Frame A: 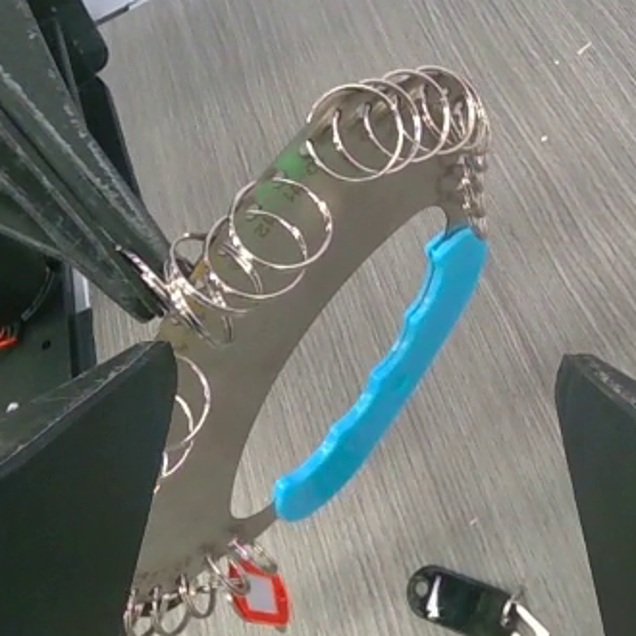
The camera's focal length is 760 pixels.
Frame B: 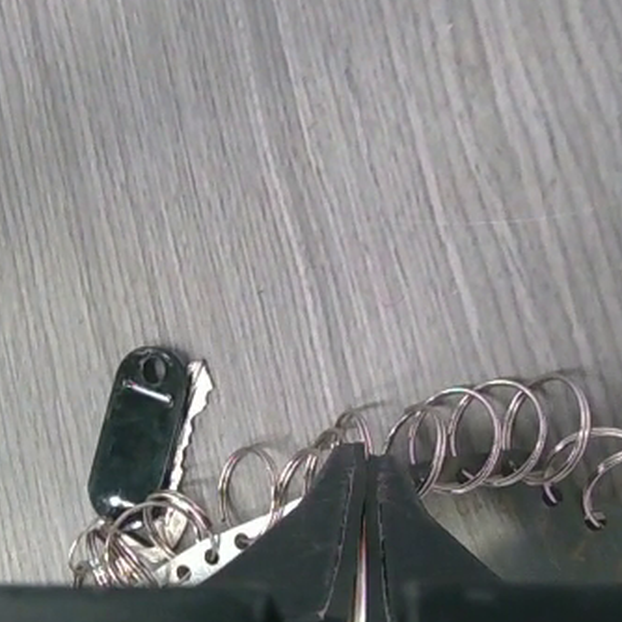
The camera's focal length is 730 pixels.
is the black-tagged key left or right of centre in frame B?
Left.

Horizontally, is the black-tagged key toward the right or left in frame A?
Right.

